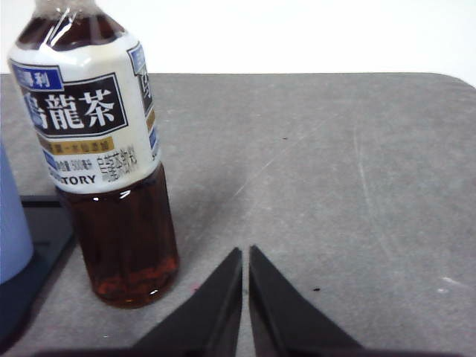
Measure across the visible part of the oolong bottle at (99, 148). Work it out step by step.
Real span: about 6.0 cm
Opposite edges: (48, 168), (155, 128)
Apparent span = sqrt((155 - 48)^2 + (168 - 128)^2) = 114 px
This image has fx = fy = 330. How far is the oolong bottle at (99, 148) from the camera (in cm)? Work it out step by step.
Distance from the camera = focal length * real span / apparent span = 330 * 6.0 / 114 = 17.4 cm
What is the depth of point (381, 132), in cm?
46.0
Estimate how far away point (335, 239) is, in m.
0.290
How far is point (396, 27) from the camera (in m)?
0.639
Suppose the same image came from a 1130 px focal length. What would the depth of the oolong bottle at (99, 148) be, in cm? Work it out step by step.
Distance from the camera = focal length * real span / apparent span = 1130 * 6.0 / 114 = 59.5 cm
